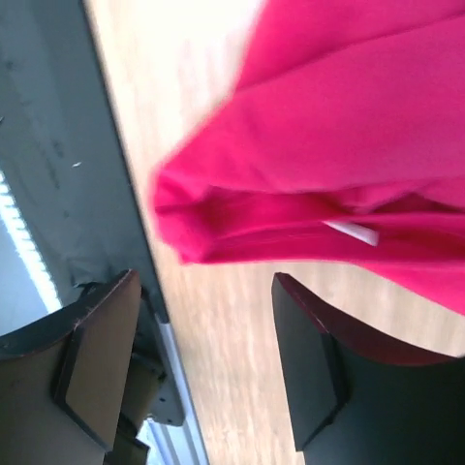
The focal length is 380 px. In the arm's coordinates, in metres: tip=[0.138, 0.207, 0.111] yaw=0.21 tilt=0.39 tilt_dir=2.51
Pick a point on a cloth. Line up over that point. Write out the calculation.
Cloth: at (369, 115)
Going straight down, the gripper lands at: (243, 188)
Gap right in the image: about 0.055 m
Gap up in the image: about 0.051 m
Image right, in the arm's axes = (cos(yaw), sin(yaw)) = (cos(0.21), sin(0.21)) = (0.978, 0.208)
Image up, in the arm's axes = (-sin(yaw), cos(yaw)) = (-0.208, 0.978)
Move = gap right * image right + gap up * image up = 0.055 * (0.978, 0.208) + 0.051 * (-0.208, 0.978) = (0.043, 0.061) m
New position = tip + move = (0.138, 0.207) + (0.043, 0.061) = (0.181, 0.268) m
Distance to move = sqrt(0.043^2 + 0.061^2) = 0.075 m
Already lined up (within 0.02 m)? 0.075 >= 0.02, so no
